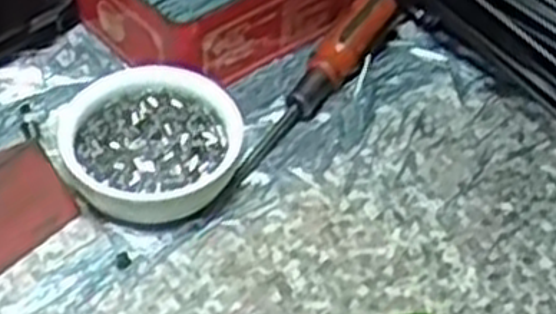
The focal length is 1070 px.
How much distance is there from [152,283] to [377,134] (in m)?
0.127

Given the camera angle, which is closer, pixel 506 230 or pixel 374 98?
pixel 506 230

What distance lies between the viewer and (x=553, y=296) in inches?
16.67

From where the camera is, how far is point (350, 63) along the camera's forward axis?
0.490m

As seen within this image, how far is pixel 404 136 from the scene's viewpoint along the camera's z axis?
1.583 feet

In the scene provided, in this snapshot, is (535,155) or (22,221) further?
(535,155)

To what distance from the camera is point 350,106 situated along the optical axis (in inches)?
19.38

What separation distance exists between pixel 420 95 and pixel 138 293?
16.9cm

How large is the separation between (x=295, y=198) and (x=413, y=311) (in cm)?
7.3

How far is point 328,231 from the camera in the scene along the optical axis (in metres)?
0.441

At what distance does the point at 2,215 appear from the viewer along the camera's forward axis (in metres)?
0.420

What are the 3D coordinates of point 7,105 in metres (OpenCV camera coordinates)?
(-0.121, -0.023, 0.483)

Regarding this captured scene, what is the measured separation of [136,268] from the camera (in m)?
0.424

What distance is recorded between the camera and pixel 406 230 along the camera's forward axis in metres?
0.444

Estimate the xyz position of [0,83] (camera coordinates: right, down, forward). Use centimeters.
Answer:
(-12.6, -3.3, 49.2)

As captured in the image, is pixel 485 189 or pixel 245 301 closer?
pixel 245 301

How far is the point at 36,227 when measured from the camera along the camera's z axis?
1.410 ft

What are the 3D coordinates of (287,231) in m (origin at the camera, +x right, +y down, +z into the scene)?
(0.004, 0.030, 0.440)

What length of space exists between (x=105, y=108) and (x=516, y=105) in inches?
7.40

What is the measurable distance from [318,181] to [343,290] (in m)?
0.058

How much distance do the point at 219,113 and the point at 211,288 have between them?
0.254 ft
